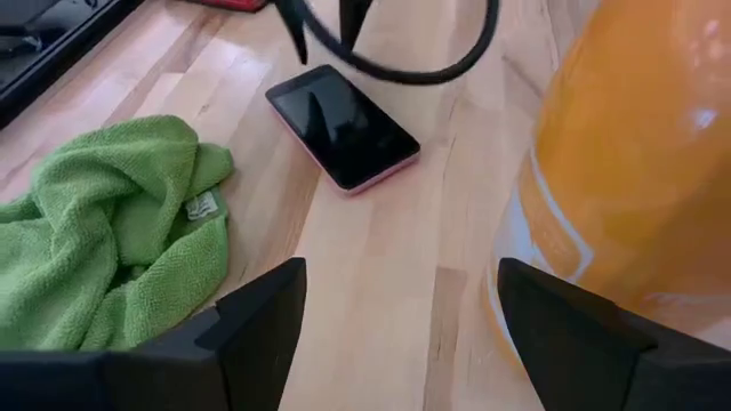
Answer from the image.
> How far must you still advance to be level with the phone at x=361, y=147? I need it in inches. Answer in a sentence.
In the pointing direction, the distance still to close between the jaws and the phone at x=361, y=147 is 7.9in.
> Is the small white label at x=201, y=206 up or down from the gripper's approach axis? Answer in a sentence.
In the gripper's own frame, pointing straight at the small white label at x=201, y=206 requires the gripper to move down.
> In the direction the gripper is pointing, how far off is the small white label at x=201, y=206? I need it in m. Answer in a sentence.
Ignoring sideways offset, the small white label at x=201, y=206 is ahead of the fingertips along the gripper's pointing direction by 0.163m.
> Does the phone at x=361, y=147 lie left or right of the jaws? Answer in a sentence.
To grasp the phone at x=361, y=147, the jaws have to slide left.
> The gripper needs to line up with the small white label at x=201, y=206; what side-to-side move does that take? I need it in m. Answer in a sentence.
I need to move sideways to line up with the small white label at x=201, y=206, and the move is 0.136m left.
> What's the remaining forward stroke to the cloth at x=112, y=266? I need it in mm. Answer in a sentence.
Depth-wise, along the approach, the cloth at x=112, y=266 lies in front of the fingers by 103mm.
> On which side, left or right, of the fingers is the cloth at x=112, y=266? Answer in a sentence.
Compared with the jaws, the cloth at x=112, y=266 is off to the left.
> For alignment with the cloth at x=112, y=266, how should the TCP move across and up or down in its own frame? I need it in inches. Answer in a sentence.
The sideways and vertical offset from the gripper's axis to the cloth at x=112, y=266 is 6.6in left and 2.2in down.
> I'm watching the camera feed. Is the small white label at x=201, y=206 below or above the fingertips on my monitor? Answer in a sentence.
In the photo, the small white label at x=201, y=206 is above the fingertips.
